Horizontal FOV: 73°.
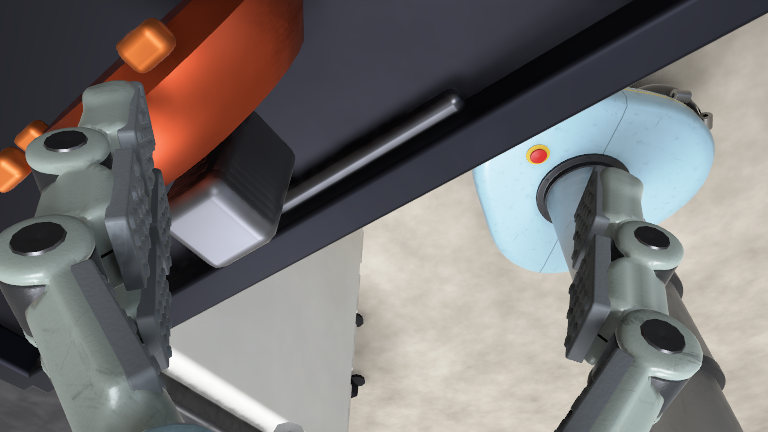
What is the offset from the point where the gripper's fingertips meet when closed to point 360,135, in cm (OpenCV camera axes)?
(-1.2, -3.9, 18.0)

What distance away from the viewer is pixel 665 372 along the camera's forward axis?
90 mm

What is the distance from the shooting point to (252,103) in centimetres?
18.1

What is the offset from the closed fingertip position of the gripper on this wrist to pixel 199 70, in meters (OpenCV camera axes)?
(-0.056, -0.034, 0.017)

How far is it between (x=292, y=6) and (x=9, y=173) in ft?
0.36

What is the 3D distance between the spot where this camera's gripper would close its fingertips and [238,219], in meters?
0.07

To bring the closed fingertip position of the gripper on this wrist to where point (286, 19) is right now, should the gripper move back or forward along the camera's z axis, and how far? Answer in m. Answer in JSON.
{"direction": "forward", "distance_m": 0.038}

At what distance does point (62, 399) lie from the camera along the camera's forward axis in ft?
0.23

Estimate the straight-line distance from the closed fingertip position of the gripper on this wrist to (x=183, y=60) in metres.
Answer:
0.07

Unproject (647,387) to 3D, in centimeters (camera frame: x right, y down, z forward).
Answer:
(4.6, 3.0, 9.0)

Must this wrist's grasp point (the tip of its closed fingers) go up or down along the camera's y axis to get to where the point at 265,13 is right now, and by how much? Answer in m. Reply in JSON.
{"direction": "up", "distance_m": 0.057}

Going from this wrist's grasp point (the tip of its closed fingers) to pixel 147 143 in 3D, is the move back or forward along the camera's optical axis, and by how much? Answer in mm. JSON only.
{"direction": "back", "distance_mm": 20}

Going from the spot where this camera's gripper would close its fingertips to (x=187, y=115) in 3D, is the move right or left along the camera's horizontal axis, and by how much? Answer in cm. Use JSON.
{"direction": "left", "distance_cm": 6.0}

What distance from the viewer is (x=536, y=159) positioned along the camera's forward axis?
1.05m

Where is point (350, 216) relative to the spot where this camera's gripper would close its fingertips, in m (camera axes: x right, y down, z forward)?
(-0.019, 0.012, 0.184)

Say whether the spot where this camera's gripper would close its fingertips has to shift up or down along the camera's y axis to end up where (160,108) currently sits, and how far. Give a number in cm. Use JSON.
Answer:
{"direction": "up", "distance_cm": 2.2}

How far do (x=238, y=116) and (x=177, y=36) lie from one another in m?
0.03

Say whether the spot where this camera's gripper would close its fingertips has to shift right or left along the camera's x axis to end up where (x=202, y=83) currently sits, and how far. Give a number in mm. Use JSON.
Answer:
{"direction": "left", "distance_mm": 55}

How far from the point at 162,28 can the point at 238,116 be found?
0.04m

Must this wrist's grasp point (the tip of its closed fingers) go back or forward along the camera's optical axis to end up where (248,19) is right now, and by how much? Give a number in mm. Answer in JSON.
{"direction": "forward", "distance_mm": 25}
